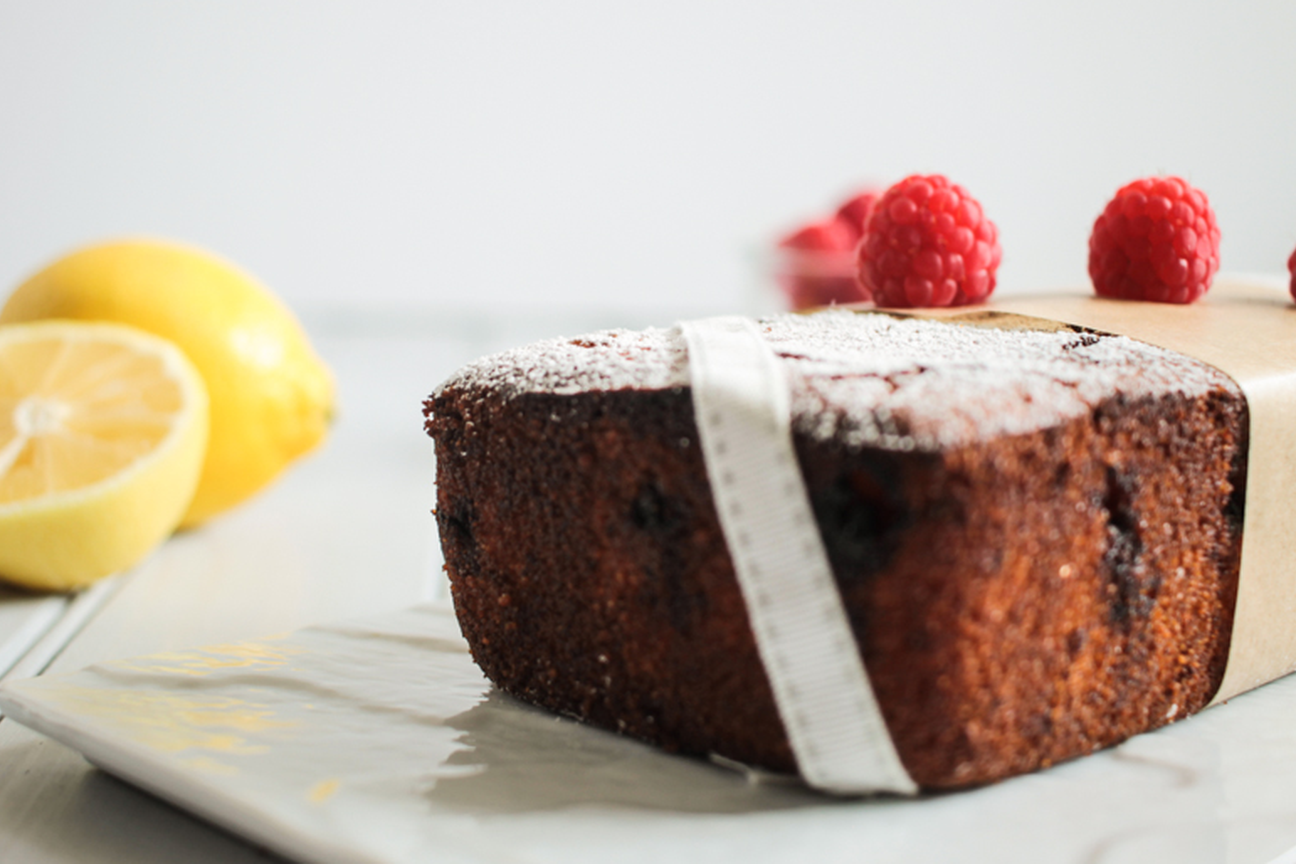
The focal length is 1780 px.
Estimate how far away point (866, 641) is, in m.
0.211
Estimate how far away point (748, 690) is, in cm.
22.4
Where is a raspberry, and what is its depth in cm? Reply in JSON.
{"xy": [928, 246], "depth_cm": 29.6}
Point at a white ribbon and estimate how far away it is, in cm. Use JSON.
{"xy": [785, 563], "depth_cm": 21.1}
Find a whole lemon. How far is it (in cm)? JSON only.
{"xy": [214, 340], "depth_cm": 36.8}
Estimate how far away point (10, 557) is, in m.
0.321
